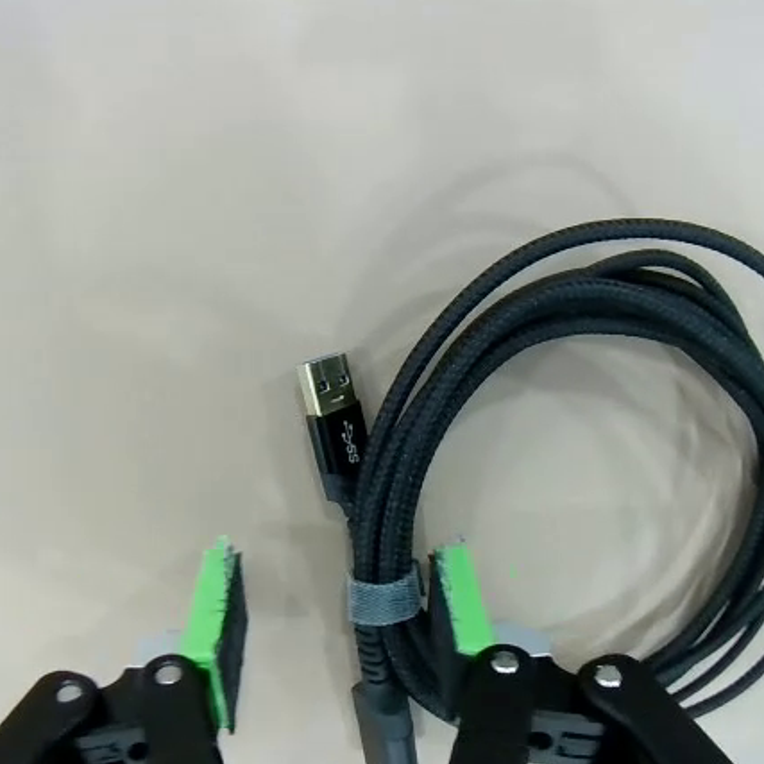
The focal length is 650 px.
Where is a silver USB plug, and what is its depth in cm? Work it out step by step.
Location: (335, 415)
Edge pixels: (321, 358), (352, 496)
Span in the image = √((352 - 321)² + (496 - 358)²) = 141 px
True span ≈ 3.3 cm
Distance = focal length × true span / span in the image = 650 × 3.3 / 141 = 15.2 cm
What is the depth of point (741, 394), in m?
0.15
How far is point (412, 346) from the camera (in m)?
0.15
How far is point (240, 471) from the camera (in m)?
0.16
